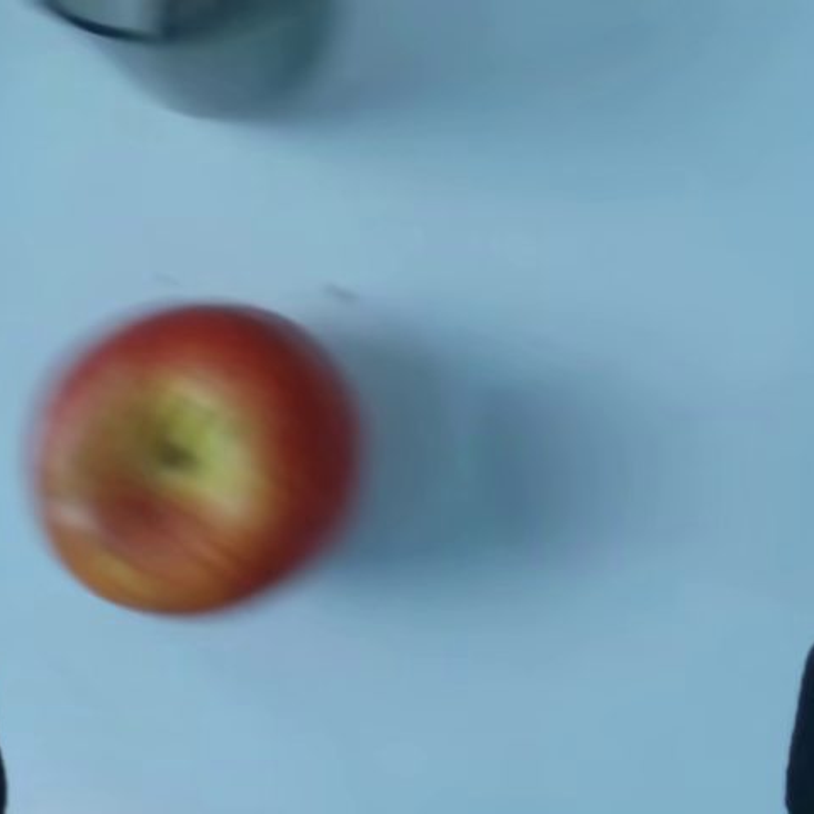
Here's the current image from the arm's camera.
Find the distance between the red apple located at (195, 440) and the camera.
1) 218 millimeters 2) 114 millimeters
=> 1
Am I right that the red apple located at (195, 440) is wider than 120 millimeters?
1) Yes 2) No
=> 2
